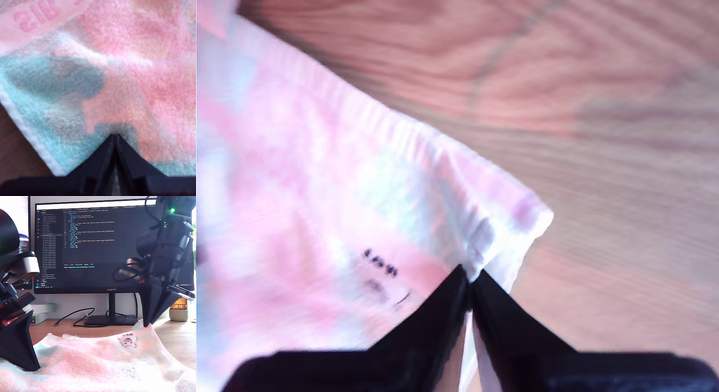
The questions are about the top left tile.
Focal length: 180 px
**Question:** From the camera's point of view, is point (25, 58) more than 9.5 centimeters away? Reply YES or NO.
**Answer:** YES.

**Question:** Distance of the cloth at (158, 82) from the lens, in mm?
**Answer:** 132 millimeters.

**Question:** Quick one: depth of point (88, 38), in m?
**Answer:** 0.134 meters.

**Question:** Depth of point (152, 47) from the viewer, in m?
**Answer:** 0.140 meters.

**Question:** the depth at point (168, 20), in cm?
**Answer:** 14.4 centimeters.

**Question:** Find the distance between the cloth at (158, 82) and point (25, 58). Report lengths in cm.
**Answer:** 9.2 centimeters.

